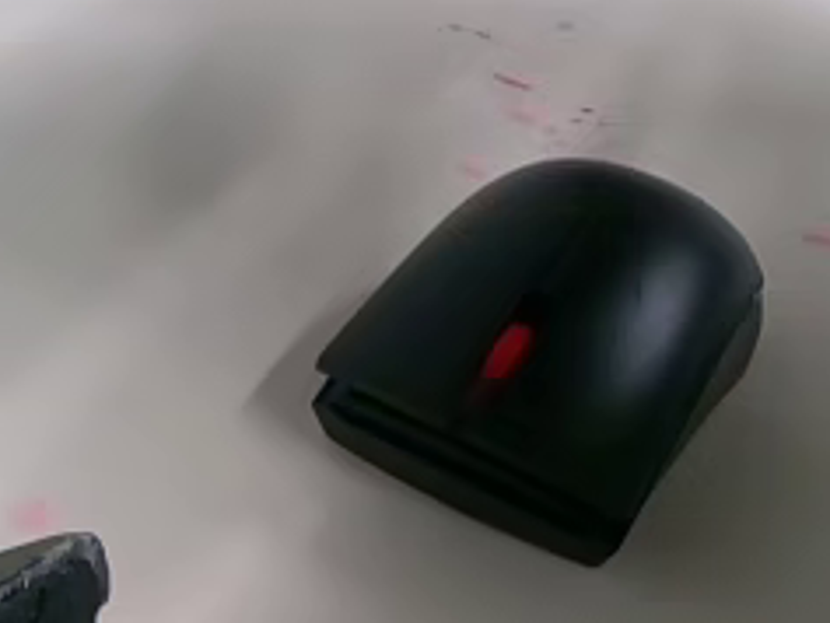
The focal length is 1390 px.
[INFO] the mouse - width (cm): 6
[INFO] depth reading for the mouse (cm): 23
